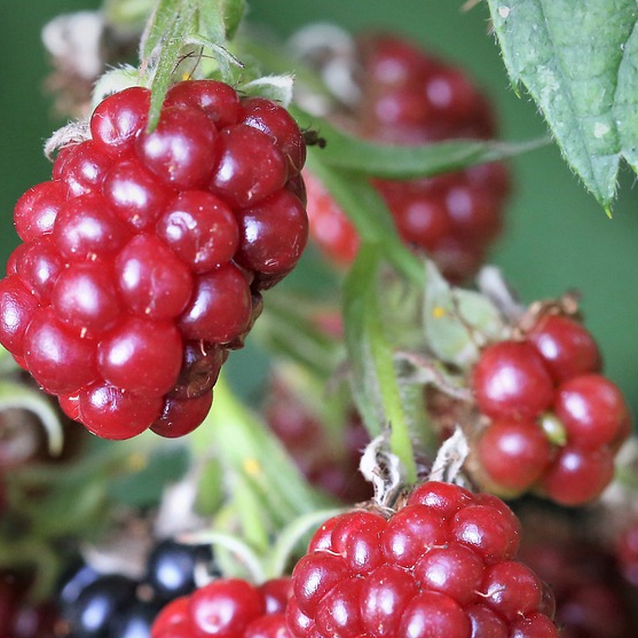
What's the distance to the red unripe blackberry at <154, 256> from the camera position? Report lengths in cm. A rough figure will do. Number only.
11
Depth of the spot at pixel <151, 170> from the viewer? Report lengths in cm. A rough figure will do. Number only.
11
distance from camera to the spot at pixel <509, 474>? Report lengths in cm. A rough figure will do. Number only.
13
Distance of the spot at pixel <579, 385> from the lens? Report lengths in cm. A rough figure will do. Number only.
13
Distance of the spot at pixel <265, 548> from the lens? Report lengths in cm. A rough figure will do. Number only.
13
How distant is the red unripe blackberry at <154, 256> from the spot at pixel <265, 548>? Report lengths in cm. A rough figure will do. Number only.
3
